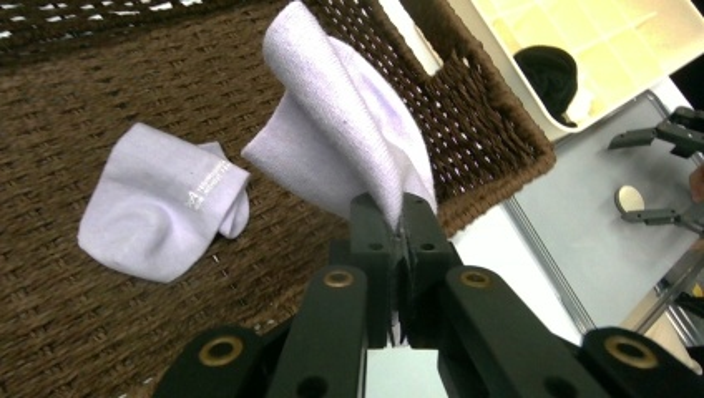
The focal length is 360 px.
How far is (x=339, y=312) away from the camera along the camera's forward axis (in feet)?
0.203

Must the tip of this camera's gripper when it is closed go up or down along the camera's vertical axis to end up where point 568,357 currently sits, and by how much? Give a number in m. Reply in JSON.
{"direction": "down", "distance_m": 0.016}

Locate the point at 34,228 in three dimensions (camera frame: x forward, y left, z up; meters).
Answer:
(0.224, 0.200, -0.019)

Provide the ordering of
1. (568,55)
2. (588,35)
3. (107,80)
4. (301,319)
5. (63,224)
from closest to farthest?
(301,319) < (63,224) < (107,80) < (568,55) < (588,35)

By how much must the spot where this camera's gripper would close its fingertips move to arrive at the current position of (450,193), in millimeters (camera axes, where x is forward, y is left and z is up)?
(192, -74, 11)

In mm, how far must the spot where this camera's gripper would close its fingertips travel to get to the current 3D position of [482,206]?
98

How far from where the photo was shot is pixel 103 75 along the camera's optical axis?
26.3cm

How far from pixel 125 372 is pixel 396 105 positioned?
0.738ft

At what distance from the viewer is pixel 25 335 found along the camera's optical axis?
8.26 inches

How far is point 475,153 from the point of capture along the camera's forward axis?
25.7 cm

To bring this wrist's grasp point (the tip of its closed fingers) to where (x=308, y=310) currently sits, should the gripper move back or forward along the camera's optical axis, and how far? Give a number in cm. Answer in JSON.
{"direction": "back", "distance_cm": 5.0}

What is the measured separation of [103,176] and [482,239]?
298 millimetres

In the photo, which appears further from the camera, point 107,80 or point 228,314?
point 107,80

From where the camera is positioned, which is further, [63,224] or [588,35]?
[588,35]

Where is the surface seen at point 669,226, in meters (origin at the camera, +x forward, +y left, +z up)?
(0.399, -0.357, -0.032)

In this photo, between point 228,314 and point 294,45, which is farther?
point 228,314

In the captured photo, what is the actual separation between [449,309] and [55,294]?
252mm

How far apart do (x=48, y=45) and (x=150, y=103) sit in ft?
0.257

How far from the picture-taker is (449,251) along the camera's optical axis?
7.9 cm

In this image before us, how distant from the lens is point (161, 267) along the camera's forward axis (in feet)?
0.762

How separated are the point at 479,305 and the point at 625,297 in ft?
1.275

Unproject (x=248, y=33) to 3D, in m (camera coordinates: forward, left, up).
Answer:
(0.306, 0.088, 0.141)

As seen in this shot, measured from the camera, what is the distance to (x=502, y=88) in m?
0.215

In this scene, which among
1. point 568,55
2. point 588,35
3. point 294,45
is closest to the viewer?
point 294,45

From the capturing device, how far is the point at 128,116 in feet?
0.857

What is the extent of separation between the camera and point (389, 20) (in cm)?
27.0

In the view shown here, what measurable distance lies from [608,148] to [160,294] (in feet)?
1.502
